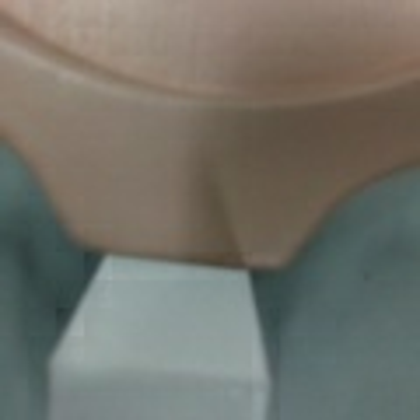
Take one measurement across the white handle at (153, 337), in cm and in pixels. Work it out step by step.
Actual span ≈ 1.9 cm
Edges: (64, 337), (260, 337)
Apparent span = 260 - 64 = 196 px
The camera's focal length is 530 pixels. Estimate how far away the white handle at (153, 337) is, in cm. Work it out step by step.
Depth = focal length · actual span / apparent span = 530 · 1.9 / 196 = 5.1 cm
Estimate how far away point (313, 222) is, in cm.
6.8
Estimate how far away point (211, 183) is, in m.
0.067
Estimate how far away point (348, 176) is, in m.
0.067
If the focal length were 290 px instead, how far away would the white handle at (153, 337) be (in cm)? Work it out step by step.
Depth = focal length · actual span / apparent span = 290 · 1.9 / 196 = 2.8 cm
